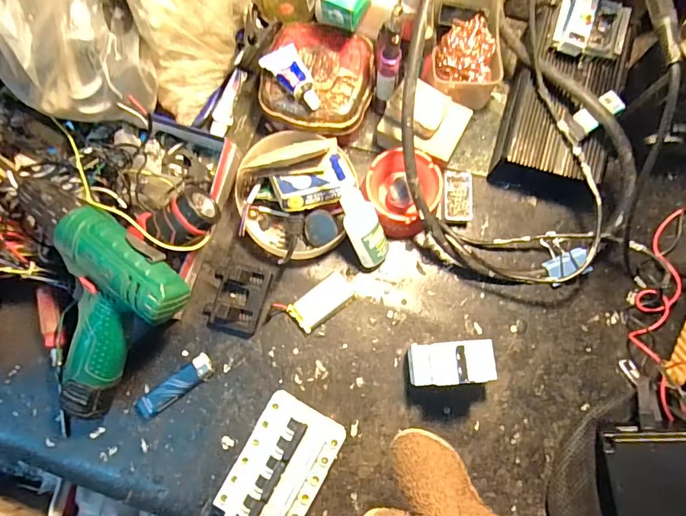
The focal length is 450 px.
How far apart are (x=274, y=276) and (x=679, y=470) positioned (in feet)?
1.337

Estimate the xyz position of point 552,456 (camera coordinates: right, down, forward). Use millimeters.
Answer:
(210, 198, 446)

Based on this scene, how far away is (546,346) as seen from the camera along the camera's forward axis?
469 mm

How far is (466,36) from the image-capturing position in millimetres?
463

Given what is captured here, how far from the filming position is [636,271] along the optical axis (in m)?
0.476

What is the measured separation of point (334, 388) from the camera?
0.460 m

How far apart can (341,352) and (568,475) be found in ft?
0.810

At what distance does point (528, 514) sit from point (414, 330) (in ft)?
0.680

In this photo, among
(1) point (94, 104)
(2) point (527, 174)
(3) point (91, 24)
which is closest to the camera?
(3) point (91, 24)

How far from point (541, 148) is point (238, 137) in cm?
33.4

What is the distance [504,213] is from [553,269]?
8.0 centimetres

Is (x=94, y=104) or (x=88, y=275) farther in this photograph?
(x=94, y=104)

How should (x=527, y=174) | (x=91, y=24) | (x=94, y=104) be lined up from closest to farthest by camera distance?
(x=91, y=24)
(x=94, y=104)
(x=527, y=174)

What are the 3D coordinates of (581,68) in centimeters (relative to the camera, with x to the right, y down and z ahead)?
(24.9, -19.8, 46.6)

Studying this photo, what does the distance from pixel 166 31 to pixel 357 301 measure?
0.319 m

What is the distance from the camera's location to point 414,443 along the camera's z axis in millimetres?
328

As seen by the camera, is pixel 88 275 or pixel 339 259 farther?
pixel 339 259

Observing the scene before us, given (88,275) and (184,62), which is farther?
(184,62)

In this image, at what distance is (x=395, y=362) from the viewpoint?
46.5cm

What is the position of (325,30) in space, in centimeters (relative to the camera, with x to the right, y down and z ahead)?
(-1.9, -24.7, 48.5)

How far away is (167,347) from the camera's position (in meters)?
0.470

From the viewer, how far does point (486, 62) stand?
18.62 inches

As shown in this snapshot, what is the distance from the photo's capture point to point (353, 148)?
51.8 centimetres
